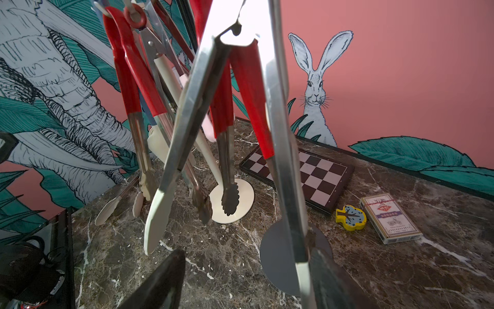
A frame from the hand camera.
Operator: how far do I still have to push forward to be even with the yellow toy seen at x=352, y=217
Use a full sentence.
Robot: The forward offset of the yellow toy seen at x=352, y=217 from the gripper's fingertips along the tool axis is 0.212 m.
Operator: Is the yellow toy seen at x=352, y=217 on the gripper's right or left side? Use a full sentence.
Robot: The lateral correction needed for the yellow toy seen at x=352, y=217 is to the right.
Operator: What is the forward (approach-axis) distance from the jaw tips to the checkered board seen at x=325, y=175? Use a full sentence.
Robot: Moving straight along its axis, the tool tip reaches the level of the checkered board seen at x=325, y=175 after 0.310 m.
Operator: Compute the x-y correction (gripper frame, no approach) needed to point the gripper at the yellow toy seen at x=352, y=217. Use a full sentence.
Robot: It's 0.224 m to the right and 0.176 m down in the gripper's frame.
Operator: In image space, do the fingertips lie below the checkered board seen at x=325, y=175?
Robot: Yes.
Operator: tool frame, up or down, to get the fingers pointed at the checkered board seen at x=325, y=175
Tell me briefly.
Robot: Shift down.
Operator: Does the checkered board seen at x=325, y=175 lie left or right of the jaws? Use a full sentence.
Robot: The checkered board seen at x=325, y=175 lies to the gripper's right.
